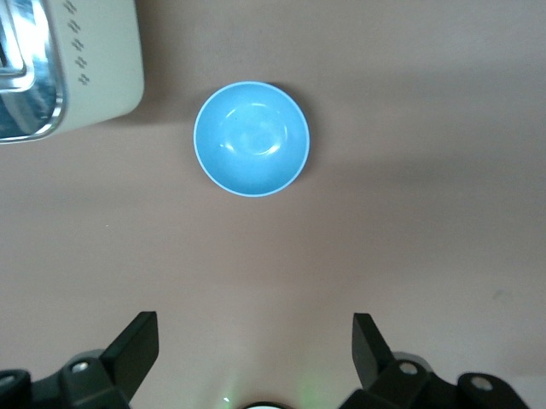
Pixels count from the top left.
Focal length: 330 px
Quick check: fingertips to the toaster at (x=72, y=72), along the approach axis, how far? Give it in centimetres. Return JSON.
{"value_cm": 10.9}
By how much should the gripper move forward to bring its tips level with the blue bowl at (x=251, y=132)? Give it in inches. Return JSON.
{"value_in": 10.6}
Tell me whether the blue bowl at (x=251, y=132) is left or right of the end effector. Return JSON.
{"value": "left"}
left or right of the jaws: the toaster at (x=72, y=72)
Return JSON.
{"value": "left"}
